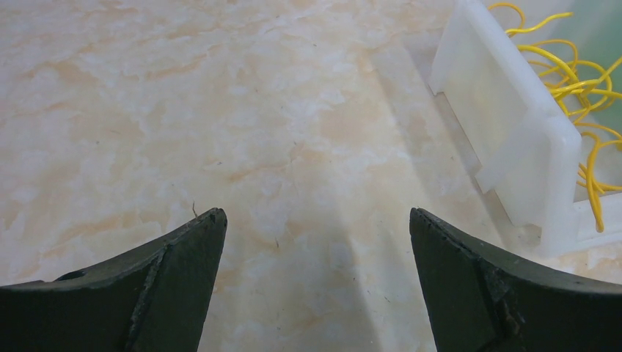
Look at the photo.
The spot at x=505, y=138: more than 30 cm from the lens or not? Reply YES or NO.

NO

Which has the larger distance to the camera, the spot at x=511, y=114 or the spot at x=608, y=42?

the spot at x=608, y=42

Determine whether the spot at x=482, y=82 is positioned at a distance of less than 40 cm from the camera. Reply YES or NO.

YES

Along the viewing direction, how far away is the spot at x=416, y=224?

13.8 cm

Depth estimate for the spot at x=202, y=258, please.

12.0 cm

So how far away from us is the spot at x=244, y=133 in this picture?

24.7 cm

